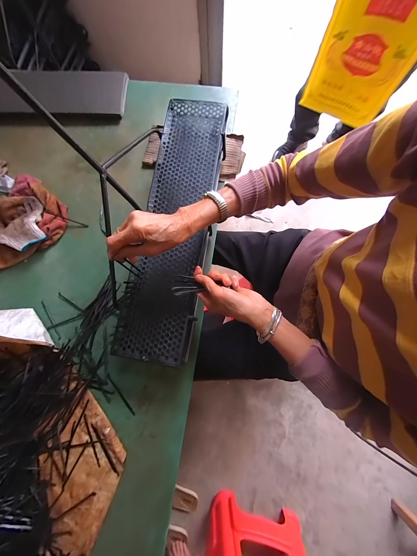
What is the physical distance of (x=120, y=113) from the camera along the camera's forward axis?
1.986 ft

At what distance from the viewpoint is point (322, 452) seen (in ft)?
3.058

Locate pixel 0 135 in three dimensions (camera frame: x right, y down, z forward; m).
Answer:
(-0.633, -0.433, 0.606)

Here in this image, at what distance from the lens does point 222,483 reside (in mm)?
943

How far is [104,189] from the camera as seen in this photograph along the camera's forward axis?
0.321 metres

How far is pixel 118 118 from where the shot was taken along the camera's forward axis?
598 millimetres

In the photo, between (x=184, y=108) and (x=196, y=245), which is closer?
(x=196, y=245)

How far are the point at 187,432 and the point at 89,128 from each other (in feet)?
4.075

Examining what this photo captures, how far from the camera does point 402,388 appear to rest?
0.206 meters

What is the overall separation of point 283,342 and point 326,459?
1065 mm

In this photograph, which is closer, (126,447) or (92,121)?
(126,447)

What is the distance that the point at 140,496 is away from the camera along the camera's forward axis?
422 millimetres

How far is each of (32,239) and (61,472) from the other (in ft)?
1.746

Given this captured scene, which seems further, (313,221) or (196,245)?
(313,221)

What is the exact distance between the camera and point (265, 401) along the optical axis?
3.232ft

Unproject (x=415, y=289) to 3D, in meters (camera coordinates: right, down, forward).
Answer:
(0.186, 0.010, 0.179)

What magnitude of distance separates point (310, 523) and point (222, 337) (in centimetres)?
107.2

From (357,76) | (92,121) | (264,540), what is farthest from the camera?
(264,540)

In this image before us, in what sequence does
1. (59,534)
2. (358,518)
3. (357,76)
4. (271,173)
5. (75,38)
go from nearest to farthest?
1. (271,173)
2. (59,534)
3. (357,76)
4. (358,518)
5. (75,38)

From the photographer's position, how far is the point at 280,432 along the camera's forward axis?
95.2cm

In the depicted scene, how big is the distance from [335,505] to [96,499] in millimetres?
1095

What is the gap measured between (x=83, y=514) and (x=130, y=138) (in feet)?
3.090

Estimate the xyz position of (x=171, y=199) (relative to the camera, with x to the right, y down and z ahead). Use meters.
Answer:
(-0.086, -0.180, 0.457)
